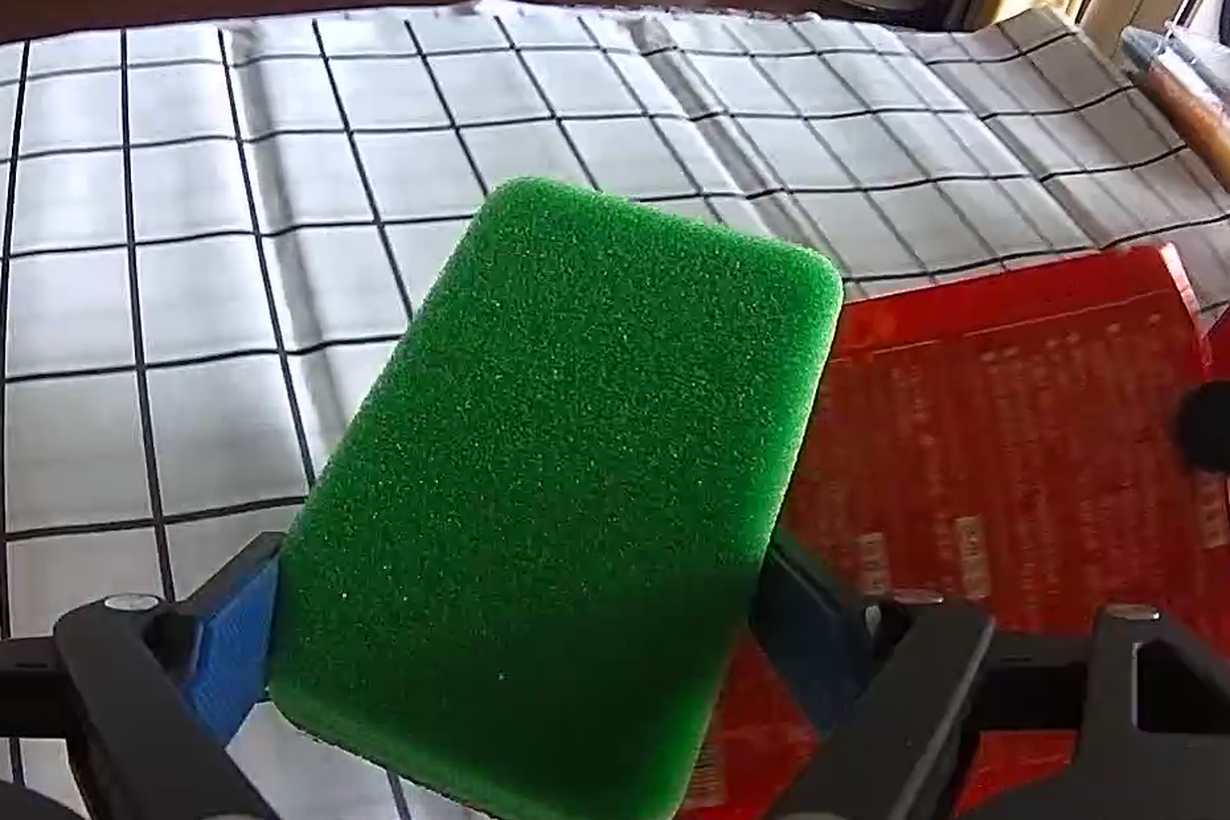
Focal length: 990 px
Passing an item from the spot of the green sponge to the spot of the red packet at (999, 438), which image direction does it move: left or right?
right
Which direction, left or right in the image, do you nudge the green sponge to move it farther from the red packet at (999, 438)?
left
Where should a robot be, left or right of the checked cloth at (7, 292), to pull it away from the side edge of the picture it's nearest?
right
